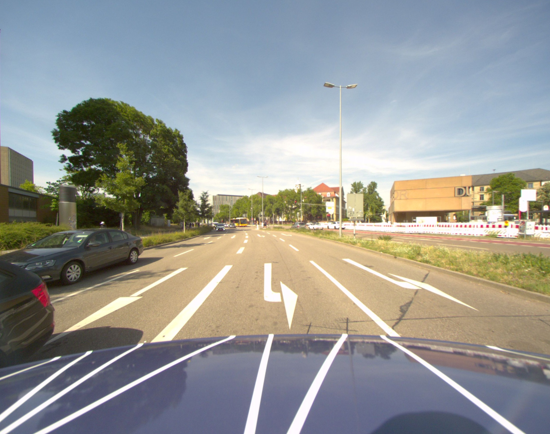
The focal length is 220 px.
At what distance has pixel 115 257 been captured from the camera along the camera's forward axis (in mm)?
7284

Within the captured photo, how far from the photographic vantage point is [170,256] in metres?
11.3

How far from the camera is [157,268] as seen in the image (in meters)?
8.14

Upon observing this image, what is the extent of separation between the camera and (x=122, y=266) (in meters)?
8.57

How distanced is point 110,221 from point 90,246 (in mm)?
37979

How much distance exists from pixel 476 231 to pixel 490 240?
6.22 feet

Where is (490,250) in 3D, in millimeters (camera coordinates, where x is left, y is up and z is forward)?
(-11121, -1746, 11405)

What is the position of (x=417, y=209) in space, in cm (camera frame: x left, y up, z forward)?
(-2103, 109, 3268)

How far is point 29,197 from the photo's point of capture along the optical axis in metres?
23.9

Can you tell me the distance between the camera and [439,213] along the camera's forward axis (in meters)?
34.8

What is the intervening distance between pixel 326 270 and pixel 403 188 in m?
32.3

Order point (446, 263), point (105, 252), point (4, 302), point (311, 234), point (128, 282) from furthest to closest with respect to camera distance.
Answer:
1. point (311, 234)
2. point (446, 263)
3. point (105, 252)
4. point (128, 282)
5. point (4, 302)

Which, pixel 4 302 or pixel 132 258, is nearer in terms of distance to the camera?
pixel 4 302

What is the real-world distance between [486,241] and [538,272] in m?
13.1

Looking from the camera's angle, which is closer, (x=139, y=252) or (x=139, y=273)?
(x=139, y=273)

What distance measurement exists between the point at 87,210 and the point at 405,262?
1776 inches

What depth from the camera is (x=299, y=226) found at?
122 feet

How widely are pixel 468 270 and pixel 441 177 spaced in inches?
1248

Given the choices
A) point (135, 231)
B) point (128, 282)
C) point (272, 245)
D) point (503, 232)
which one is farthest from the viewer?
point (135, 231)

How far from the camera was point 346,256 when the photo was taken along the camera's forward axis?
32.1 feet

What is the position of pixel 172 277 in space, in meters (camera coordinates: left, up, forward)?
(3.23, -1.90, 6.71)

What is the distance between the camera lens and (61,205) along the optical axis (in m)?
15.5
